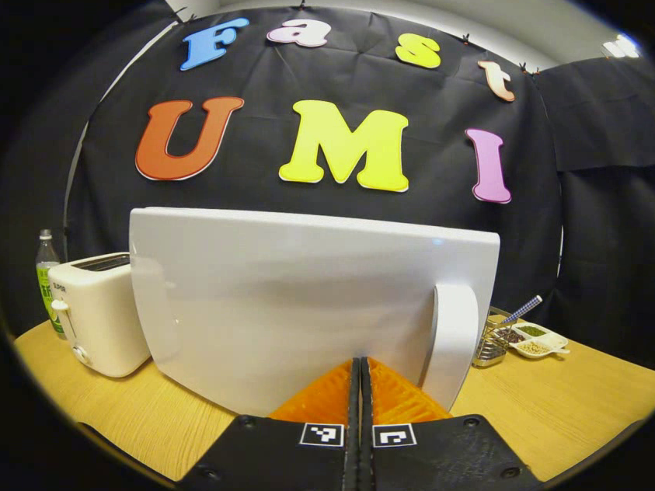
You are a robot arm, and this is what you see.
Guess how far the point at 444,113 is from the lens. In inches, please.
25.2
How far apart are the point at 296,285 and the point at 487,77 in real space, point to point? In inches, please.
46.4
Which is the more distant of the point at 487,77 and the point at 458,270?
point at 487,77
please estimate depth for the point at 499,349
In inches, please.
11.6
